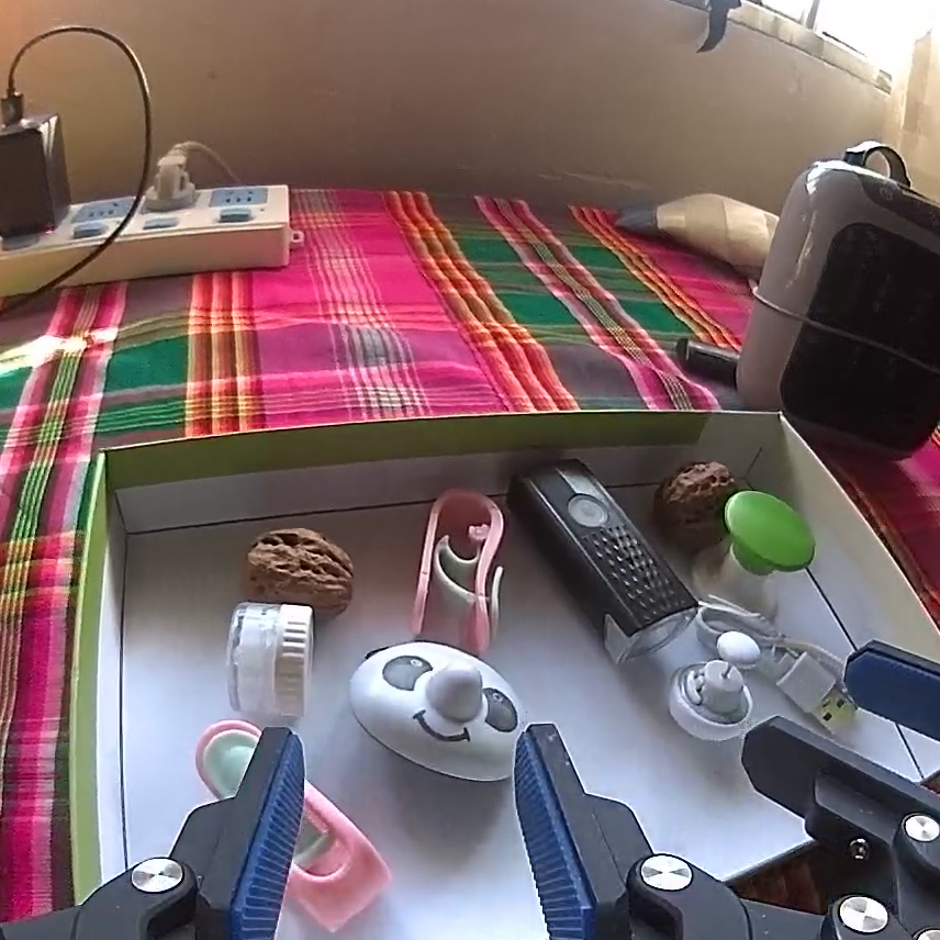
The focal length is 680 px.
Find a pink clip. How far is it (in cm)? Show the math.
Position in the image: (458, 585)
Endpoints: (421, 564), (501, 577)
Size in pixels = √((501 - 421)² + (577 - 564)²) = 81 px
Actual size ≈ 2.3 cm
Depth = focal length × actual size / size in pixels = 680 × 2.3 / 81 = 19.3 cm
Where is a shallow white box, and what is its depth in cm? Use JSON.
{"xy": [177, 506], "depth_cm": 19.7}
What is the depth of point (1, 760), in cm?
15.0
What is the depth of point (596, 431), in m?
0.21
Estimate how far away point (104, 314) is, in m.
0.29
